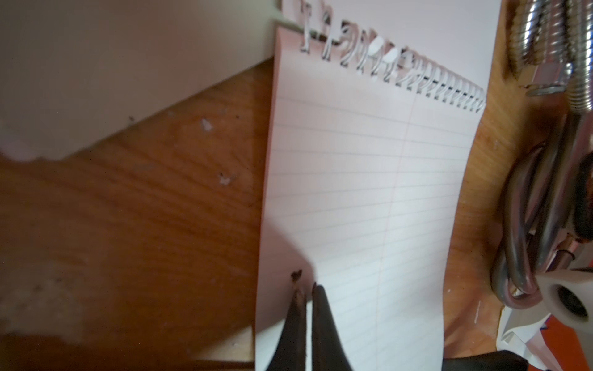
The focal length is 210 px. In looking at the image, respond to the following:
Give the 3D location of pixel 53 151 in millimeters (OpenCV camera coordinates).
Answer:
(-58, -7, 49)

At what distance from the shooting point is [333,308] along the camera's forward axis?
0.11 metres

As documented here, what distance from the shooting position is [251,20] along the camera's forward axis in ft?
0.20

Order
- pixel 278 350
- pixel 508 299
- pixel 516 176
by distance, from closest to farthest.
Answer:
pixel 278 350 < pixel 516 176 < pixel 508 299

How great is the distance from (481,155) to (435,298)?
11.3 cm

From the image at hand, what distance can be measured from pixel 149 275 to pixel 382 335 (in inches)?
5.29

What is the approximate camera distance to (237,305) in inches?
3.26

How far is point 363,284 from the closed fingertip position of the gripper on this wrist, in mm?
40

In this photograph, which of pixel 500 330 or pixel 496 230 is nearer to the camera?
pixel 496 230

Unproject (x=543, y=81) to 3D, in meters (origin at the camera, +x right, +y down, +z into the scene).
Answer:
(0.168, -0.063, 0.142)

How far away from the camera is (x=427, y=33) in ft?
0.32

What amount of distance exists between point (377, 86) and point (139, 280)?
0.11 metres

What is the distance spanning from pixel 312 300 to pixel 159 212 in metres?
0.06

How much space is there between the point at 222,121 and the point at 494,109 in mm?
209

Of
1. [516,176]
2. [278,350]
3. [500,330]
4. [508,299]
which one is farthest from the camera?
[500,330]

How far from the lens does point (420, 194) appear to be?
124 mm

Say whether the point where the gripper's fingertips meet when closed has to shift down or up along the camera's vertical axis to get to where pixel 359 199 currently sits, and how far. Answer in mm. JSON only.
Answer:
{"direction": "up", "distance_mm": 42}

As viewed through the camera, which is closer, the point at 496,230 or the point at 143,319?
the point at 143,319

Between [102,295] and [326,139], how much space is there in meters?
0.09

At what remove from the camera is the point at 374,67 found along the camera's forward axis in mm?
83

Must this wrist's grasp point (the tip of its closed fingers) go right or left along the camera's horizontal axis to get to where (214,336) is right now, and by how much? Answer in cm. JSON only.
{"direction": "left", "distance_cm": 3.3}

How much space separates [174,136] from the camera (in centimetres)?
6.2

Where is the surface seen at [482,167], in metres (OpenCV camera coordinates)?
(0.153, -0.010, 0.173)

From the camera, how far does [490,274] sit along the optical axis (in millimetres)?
229

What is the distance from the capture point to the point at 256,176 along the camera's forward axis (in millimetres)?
77

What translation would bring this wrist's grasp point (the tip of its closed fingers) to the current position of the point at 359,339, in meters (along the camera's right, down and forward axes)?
(0.036, 0.036, 0.025)

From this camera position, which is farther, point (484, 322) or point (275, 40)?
point (484, 322)
